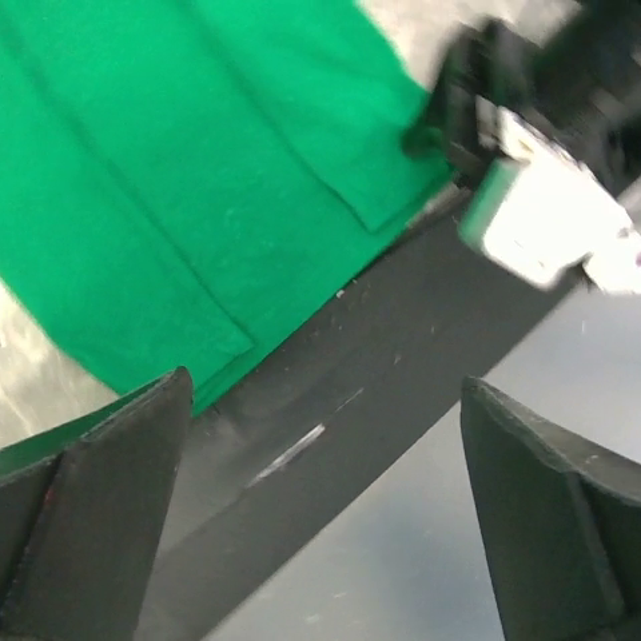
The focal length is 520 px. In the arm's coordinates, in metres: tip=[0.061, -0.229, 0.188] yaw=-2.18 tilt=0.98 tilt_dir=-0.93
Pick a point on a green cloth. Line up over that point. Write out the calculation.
Green cloth: at (174, 172)
Spot straight below the gripper: (210, 360)
Offset right in the picture ≈ -0.022 m
Offset up in the picture ≈ 0.109 m
Picture right, in the arm's axes = (cos(yaw), sin(yaw)) = (cos(-2.18), sin(-2.18)) = (-0.572, -0.820)
Picture up, in the arm's axes = (-sin(yaw), cos(yaw)) = (0.820, -0.572)
Move = offset right · picture right + offset up · picture up = -0.022 · (-0.572, -0.820) + 0.109 · (0.820, -0.572) = (0.102, -0.044) m
New position = tip + move = (0.061, -0.229) + (0.102, -0.044) = (0.163, -0.273) m
Length of the move = √(0.102² + (-0.044)²) = 0.111 m
Lined up to begin with (within 0.02 m)? 0.111 ≥ 0.02, so no
